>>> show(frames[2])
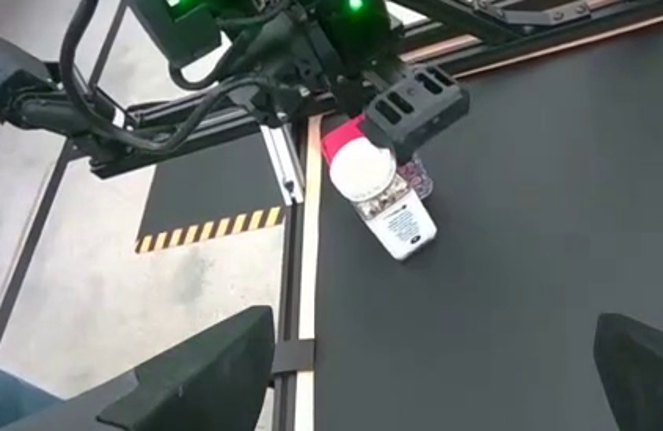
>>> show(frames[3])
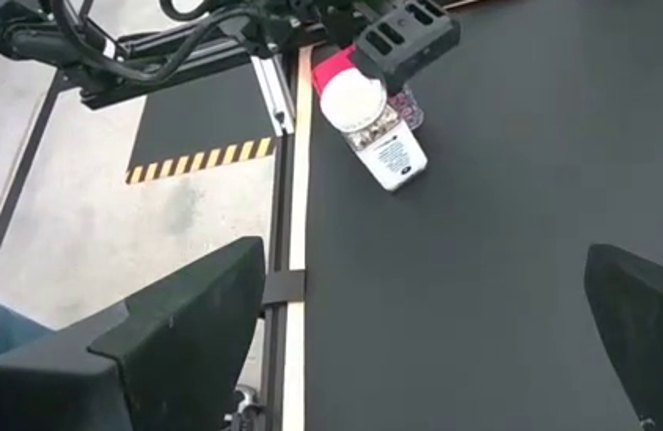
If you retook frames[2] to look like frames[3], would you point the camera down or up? down
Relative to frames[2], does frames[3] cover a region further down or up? down
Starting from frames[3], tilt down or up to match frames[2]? up
